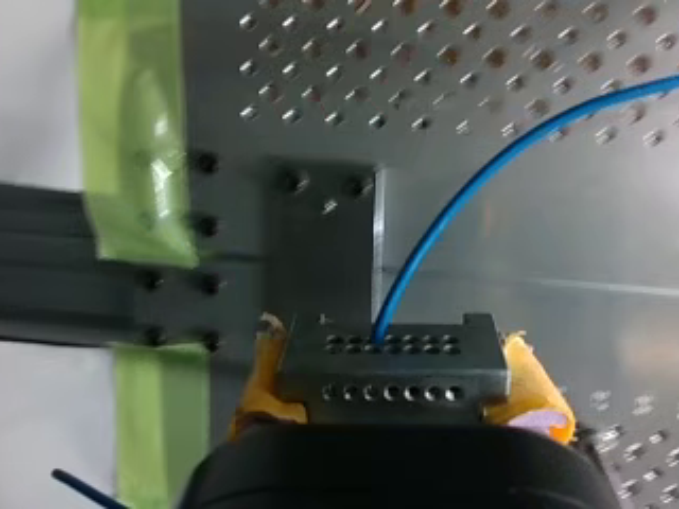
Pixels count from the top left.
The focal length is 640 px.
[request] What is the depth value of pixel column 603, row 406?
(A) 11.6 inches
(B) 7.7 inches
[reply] (A) 11.6 inches
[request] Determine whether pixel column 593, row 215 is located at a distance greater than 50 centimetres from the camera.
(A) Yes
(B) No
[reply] (B) No
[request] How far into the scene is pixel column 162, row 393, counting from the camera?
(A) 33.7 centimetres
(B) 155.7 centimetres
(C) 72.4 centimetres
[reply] (A) 33.7 centimetres
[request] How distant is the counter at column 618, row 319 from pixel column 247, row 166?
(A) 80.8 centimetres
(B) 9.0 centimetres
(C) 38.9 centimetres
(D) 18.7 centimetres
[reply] (D) 18.7 centimetres
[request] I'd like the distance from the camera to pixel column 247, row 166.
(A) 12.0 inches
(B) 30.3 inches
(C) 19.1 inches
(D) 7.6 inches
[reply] (A) 12.0 inches
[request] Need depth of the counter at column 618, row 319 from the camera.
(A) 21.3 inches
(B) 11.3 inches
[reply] (B) 11.3 inches
